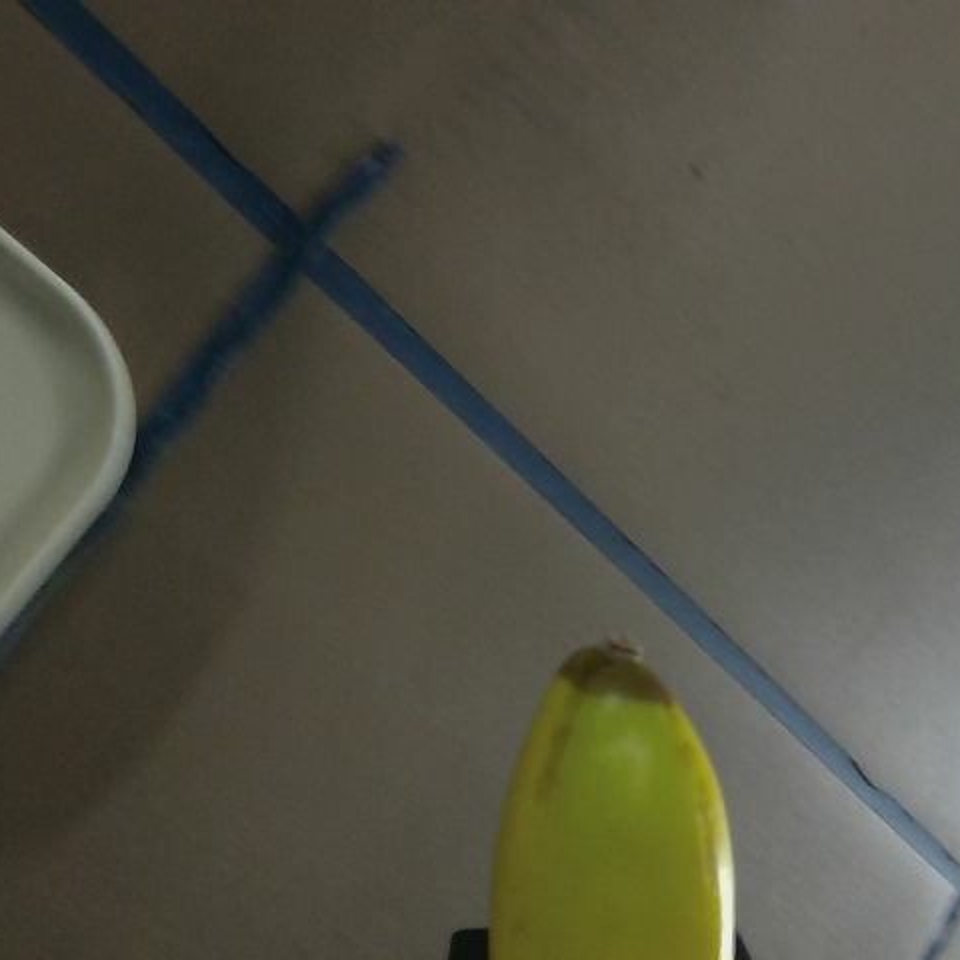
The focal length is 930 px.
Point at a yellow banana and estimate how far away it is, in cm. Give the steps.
Position in the image: (615, 851)
Opposite edges: (507, 800), (721, 800)
Size in pixels = 721 - 507 = 214 px
Physical size: about 3.0 cm
Depth = focal length * physical size / size in pixels = 930 * 3.0 / 214 = 13.0 cm
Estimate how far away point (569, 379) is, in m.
0.271
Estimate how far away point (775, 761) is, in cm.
31.8
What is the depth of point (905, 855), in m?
0.349
